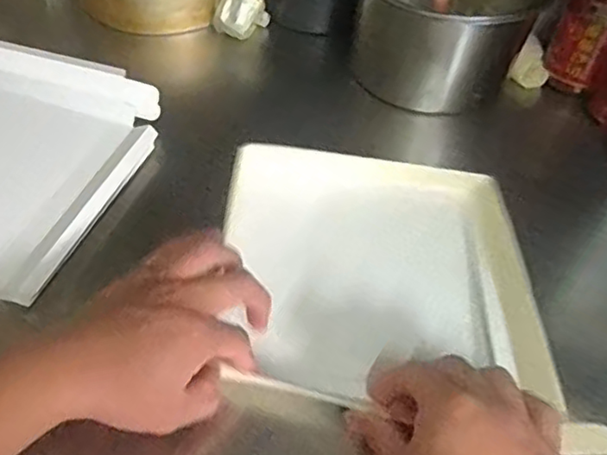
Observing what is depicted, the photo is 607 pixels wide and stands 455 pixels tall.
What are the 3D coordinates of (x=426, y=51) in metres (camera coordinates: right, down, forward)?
(0.123, -0.186, 0.678)

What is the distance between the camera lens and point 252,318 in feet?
1.53

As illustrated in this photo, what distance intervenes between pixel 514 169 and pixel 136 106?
0.43 metres

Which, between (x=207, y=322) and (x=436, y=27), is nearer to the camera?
(x=207, y=322)

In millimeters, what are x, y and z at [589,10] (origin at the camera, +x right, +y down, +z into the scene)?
(269, -213, 656)

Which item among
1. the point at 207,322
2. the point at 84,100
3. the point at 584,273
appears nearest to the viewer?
the point at 207,322

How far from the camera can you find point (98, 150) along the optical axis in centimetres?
59.7

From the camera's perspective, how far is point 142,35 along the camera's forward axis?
0.77 m

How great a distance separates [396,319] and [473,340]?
0.182 feet

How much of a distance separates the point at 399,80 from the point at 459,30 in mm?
86

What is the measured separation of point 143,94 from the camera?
618 mm

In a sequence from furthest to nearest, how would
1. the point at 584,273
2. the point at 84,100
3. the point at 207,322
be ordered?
the point at 584,273, the point at 84,100, the point at 207,322

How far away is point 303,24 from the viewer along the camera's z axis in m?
0.79

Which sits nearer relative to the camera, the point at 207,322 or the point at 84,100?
the point at 207,322

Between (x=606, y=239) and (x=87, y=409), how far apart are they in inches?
20.90

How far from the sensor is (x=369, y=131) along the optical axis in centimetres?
76.2

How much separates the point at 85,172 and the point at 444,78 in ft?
1.27

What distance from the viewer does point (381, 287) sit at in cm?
55.1

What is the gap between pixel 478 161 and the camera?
776mm

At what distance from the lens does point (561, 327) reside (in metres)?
0.73

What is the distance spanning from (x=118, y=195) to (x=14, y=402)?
252 mm

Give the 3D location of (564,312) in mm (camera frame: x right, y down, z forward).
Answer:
(256, 81, 726)
